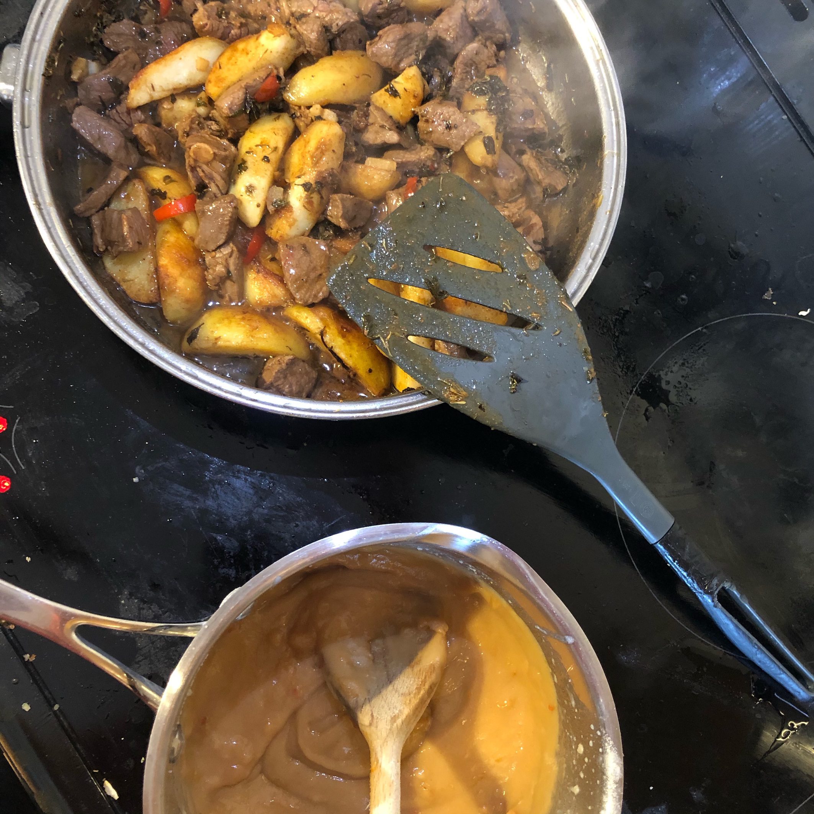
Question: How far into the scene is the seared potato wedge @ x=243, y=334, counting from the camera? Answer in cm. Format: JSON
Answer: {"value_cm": 34.4}

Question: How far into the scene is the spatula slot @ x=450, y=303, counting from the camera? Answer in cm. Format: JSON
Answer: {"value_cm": 34.3}

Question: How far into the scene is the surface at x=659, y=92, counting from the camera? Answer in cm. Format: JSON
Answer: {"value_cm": 40.5}

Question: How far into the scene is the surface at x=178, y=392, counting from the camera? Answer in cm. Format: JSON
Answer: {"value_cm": 36.8}

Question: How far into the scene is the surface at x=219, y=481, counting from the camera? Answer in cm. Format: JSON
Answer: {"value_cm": 36.4}

